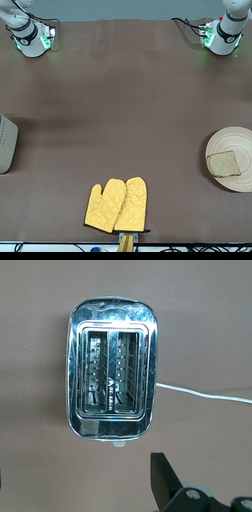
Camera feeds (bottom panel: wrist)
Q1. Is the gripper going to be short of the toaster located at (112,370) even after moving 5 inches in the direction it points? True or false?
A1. true

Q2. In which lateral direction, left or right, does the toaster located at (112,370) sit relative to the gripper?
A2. right

